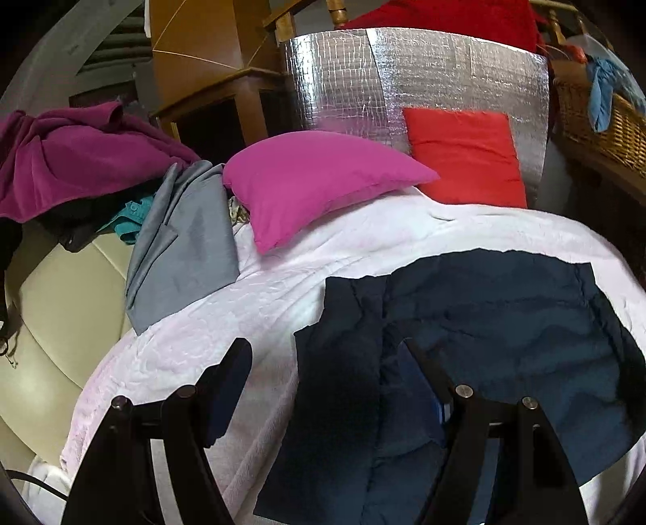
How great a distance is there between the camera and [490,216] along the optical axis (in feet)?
1.63

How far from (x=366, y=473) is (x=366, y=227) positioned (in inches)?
16.60

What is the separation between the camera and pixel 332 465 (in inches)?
5.71

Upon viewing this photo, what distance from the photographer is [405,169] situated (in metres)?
0.43

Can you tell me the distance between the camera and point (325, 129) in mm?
801

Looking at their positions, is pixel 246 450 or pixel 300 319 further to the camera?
pixel 300 319

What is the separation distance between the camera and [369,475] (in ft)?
0.45

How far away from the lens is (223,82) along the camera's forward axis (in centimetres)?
53.9

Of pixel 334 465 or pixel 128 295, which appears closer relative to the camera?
pixel 334 465

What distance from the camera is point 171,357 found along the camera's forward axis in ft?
1.06

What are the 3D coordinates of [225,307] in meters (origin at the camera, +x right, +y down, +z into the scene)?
(-0.167, 0.053, 0.404)

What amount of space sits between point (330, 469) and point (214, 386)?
0.434 feet

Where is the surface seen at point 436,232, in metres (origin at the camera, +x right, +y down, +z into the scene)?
(0.243, -0.095, 0.485)

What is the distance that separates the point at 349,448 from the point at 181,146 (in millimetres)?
833

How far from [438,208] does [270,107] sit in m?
0.63

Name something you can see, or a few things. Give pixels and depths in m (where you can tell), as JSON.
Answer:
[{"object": "cream armchair", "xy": [60, 307]}, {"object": "pale pink bedspread", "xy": [225, 334], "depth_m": 0.349}, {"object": "red cushion", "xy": [464, 157], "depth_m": 0.604}, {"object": "dark navy garment", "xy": [484, 319], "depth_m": 0.215}, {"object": "magenta pillow", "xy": [314, 182], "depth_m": 0.390}, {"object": "wicker basket", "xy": [620, 138]}]

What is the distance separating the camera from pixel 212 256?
45.8 centimetres

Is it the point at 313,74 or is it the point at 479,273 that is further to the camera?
the point at 313,74
